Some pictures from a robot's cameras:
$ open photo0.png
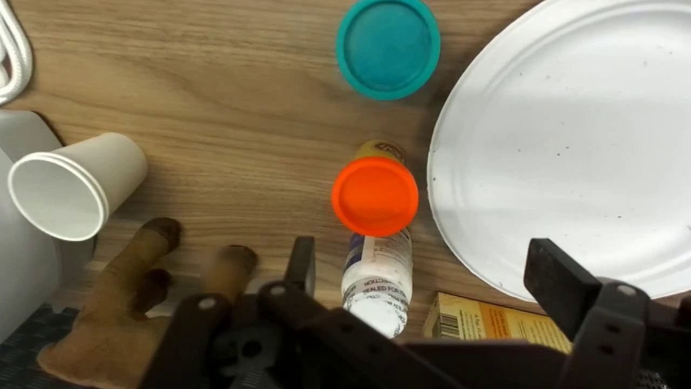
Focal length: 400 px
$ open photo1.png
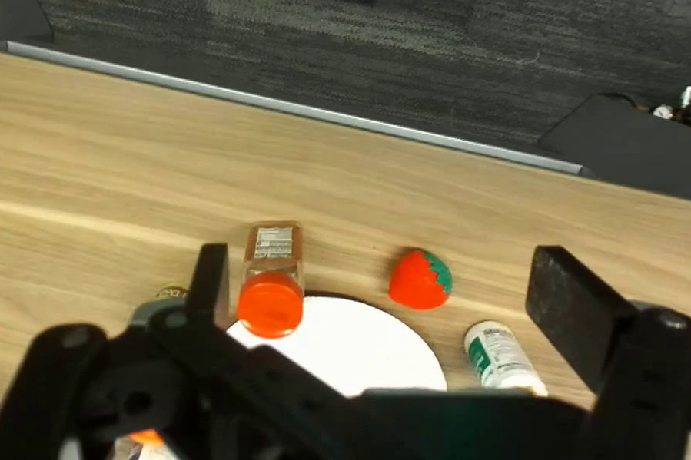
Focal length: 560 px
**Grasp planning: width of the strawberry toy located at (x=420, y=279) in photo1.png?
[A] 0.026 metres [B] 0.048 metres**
[B]

